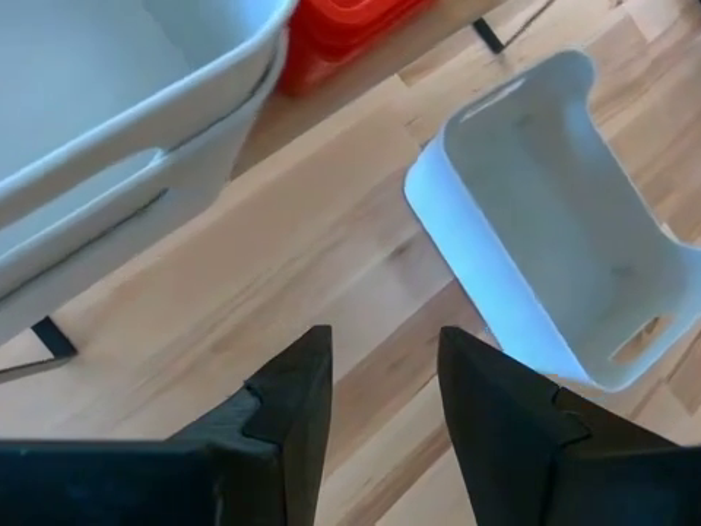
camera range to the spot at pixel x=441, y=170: 0.284 meters.
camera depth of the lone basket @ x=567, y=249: 0.380 meters.
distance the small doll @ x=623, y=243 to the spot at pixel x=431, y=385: Not found.
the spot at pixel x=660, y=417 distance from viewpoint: 0.380 meters.
